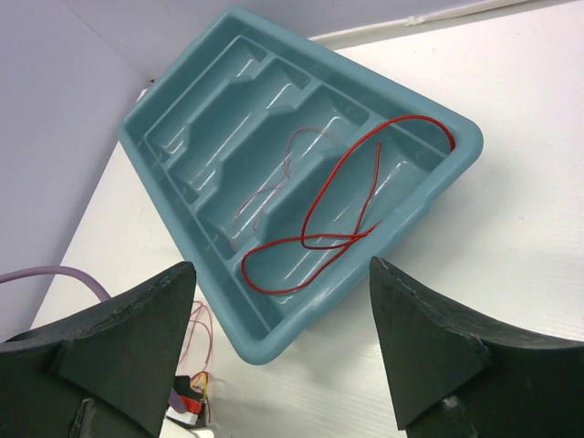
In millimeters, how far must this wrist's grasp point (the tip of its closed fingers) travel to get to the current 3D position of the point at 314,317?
179

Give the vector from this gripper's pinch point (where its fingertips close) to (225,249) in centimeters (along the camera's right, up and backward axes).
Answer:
(-8.2, -1.7, -31.6)

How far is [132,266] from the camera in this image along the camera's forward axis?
59.0 centimetres

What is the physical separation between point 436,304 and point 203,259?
339 millimetres

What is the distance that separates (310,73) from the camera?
0.489 m

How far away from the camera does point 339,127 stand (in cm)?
49.0

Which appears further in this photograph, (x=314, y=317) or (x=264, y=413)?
(x=264, y=413)

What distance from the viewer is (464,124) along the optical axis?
31.5 centimetres

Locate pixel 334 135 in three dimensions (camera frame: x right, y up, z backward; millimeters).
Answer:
(55, 117, -490)

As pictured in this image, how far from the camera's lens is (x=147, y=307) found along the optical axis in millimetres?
100

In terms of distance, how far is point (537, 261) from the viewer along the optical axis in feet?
1.077

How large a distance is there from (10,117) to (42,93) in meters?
0.074

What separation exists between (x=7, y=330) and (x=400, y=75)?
0.804m

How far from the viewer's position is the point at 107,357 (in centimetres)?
7.9

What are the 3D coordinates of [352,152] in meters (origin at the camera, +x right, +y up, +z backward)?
(0.068, 0.079, -0.416)

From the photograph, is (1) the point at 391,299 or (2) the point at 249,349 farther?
(2) the point at 249,349

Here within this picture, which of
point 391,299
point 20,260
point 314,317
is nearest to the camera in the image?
point 391,299

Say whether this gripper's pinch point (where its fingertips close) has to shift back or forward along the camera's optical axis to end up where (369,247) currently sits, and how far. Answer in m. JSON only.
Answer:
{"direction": "forward", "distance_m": 0.164}

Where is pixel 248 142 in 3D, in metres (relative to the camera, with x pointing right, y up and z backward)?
(-0.060, 0.105, -0.479)

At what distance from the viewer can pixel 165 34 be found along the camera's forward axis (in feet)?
2.295

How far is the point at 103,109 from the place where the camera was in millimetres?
779

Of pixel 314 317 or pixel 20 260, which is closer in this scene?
pixel 314 317

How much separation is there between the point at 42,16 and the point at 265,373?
2.462 ft

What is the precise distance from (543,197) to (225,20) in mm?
540

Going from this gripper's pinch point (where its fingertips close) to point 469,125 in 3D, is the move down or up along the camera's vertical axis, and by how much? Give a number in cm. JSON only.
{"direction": "up", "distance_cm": 10.3}

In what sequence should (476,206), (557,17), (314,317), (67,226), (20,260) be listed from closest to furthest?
(314,317) < (476,206) < (557,17) < (20,260) < (67,226)

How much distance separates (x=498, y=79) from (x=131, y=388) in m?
0.483
